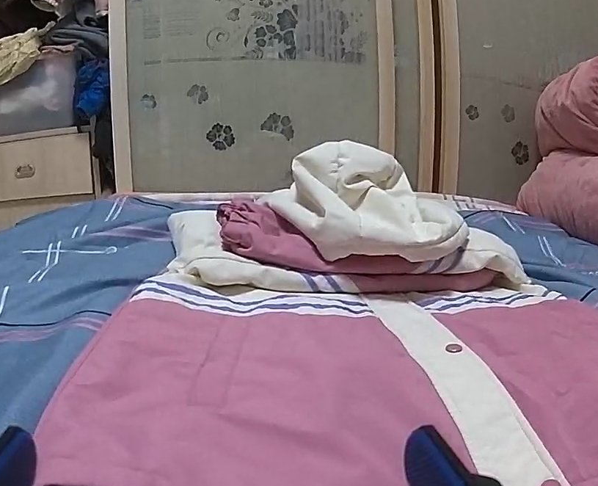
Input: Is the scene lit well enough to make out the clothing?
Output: Yes, it's evenly lit
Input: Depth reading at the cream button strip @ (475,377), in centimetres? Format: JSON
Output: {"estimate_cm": 31.7}
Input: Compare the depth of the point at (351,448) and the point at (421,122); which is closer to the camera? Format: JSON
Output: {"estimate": "point at (351,448)"}
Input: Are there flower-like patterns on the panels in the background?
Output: Yes, dark ones
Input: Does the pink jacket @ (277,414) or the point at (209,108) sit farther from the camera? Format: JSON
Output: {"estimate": "point at (209,108)"}
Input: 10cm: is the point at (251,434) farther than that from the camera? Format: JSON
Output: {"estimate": true}
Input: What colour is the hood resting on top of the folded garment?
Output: Cream white
